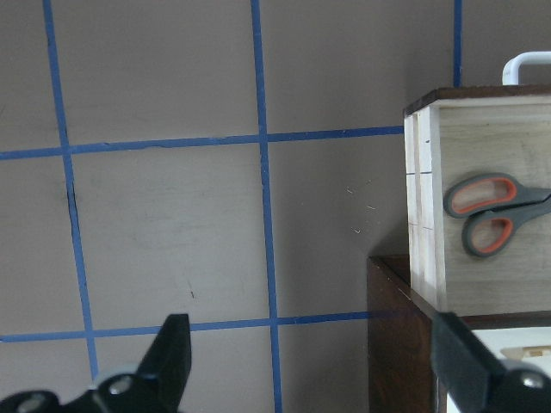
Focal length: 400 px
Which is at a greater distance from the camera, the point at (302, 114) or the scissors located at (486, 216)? The point at (302, 114).
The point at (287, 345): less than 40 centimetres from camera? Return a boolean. False
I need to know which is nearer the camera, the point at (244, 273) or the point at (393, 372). The point at (393, 372).
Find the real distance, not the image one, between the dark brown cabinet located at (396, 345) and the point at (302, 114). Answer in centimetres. 28.7 centimetres.
